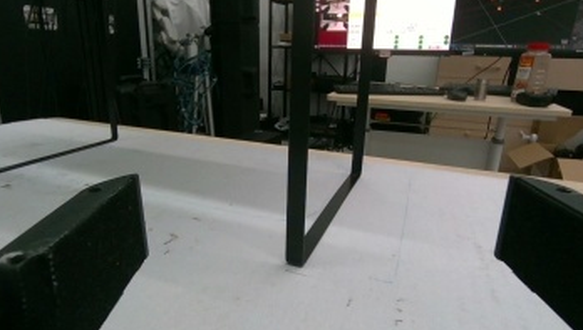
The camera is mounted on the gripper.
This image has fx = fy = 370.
| true distance the point at x=479, y=74 to the point at x=285, y=74 | 5.7 ft |
| depth reading for the point at x=300, y=265 | 0.8 ft |
| the point at x=288, y=257 distance from lens | 0.8 ft |
